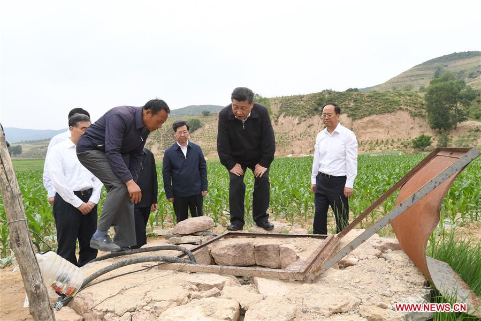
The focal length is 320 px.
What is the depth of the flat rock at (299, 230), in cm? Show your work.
Opposite edges: (289, 231), (308, 231)
Actual size ≈ 33.3 cm
Size in pixels = 308 - 289 = 19 px
Distance from the camera = focal length × actual size / size in pixels = 320 × 33.3 / 19 = 560.8 cm
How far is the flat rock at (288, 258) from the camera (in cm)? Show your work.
Opposite edges: (284, 245), (284, 268)
Actual size ≈ 27.0 cm
Size in pixels = 268 - 245 = 23 px
Distance from the camera = focal length × actual size / size in pixels = 320 × 27.0 / 23 = 375.7 cm
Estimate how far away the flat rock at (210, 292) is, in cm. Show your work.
Opposite edges: (201, 293), (220, 292)
Actual size ≈ 15.4 cm
Size in pixels = √((220 - 201)² + (293 - 292)²) = 19 px
Distance from the camera = focal length × actual size / size in pixels = 320 × 15.4 / 19 = 259.4 cm
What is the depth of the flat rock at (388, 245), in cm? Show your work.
Opposite edges: (374, 246), (399, 243)
Actual size ≈ 28.3 cm
Size in pixels = √((399 - 374)² + (246 - 243)²) = 25 px
Distance from the camera = focal length × actual size / size in pixels = 320 × 28.3 / 25 = 362.2 cm
